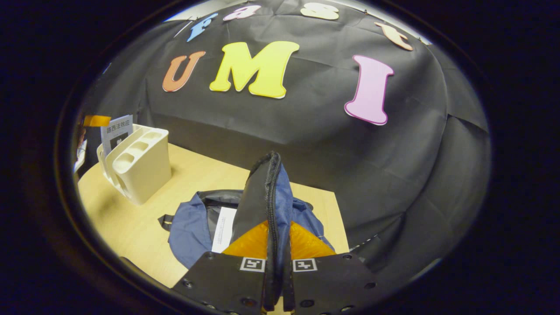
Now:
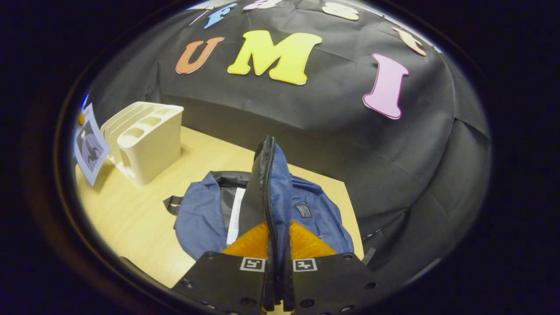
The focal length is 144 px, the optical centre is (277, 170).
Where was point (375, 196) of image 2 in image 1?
[367, 204]
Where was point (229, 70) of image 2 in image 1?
[211, 87]
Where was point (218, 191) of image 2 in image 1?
[205, 210]
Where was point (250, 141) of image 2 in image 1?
[237, 159]
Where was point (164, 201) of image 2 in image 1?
[159, 219]
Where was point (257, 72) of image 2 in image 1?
[237, 88]
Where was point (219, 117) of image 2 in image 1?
[206, 135]
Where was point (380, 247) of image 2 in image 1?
[378, 251]
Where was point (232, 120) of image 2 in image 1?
[218, 138]
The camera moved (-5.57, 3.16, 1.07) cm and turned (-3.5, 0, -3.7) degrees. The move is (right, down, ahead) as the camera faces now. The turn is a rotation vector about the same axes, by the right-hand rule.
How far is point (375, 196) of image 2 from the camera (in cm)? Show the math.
In image 1: (367, 204)
Lens distortion: too large to triangulate
Depth ≈ 55.0 cm
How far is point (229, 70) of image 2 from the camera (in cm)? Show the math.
In image 1: (211, 87)
Lens distortion: too large to triangulate
Depth ≈ 46.6 cm
